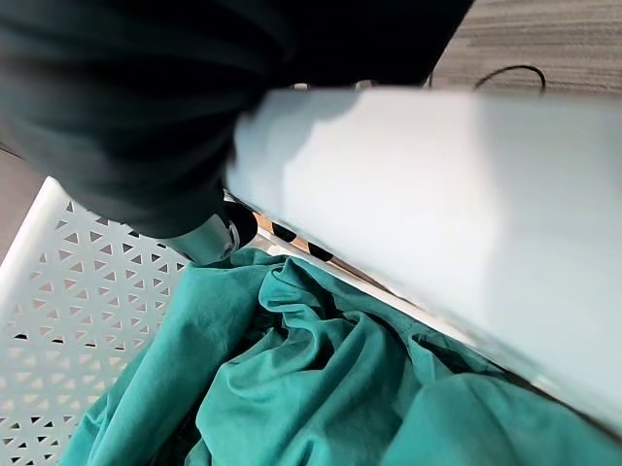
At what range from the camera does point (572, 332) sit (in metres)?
0.04

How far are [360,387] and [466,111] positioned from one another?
0.328ft

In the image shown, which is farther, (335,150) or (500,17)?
(500,17)

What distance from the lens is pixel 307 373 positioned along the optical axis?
12.1 centimetres

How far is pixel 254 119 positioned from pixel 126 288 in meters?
0.16

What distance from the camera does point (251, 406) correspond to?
13.1 cm

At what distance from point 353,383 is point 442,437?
0.104 feet

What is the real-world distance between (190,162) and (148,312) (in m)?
0.17

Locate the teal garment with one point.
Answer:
(321,389)

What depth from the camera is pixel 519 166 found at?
4.0 cm

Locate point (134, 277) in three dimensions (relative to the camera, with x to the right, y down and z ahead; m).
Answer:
(-0.096, 0.018, 0.183)

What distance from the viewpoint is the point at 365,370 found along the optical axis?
4.56 inches

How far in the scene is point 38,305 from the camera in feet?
0.55

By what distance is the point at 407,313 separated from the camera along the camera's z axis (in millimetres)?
117

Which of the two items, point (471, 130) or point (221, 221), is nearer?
point (471, 130)

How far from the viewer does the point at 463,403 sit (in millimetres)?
95

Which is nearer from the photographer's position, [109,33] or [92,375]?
[109,33]

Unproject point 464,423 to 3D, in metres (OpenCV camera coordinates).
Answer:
(0.050, 0.053, 0.092)
